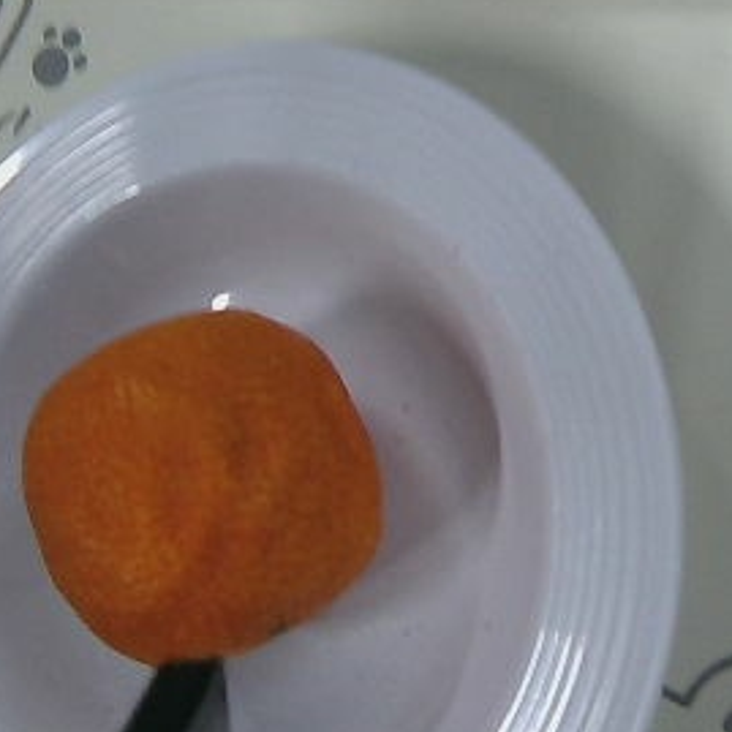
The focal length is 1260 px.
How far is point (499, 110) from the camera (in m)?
0.31
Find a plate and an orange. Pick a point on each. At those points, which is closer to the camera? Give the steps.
Plate: at (447, 725), depth ≈ 27.7 cm
Orange: at (200, 469), depth ≈ 24.5 cm
Compare the depths: 24.5 < 27.7
Closer to the camera: orange
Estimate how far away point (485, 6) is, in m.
0.31
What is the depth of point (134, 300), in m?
0.33
